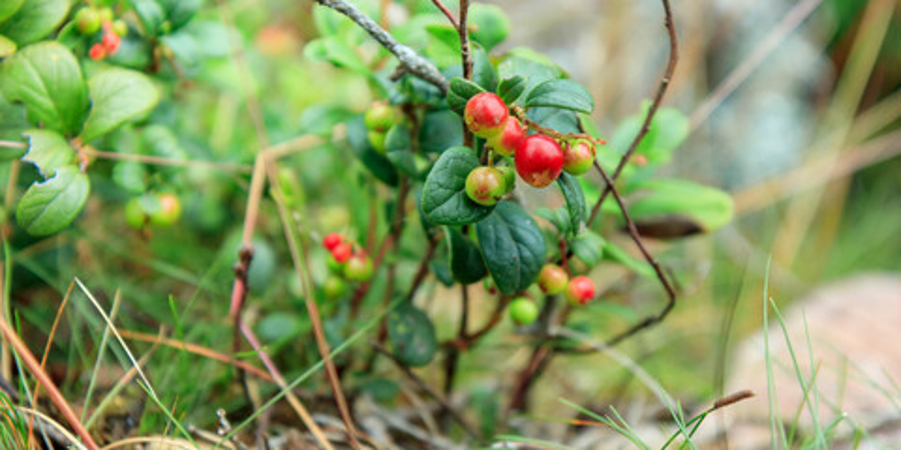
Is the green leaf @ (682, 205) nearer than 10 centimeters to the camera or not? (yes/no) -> no
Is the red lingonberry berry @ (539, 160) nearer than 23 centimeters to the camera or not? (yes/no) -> yes
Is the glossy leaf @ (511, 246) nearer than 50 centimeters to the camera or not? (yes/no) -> yes
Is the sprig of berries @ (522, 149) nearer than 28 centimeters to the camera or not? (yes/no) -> yes
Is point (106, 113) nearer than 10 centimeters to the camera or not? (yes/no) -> no
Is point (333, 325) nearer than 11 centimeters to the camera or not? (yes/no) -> no
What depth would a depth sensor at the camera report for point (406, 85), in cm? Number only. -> 20.1
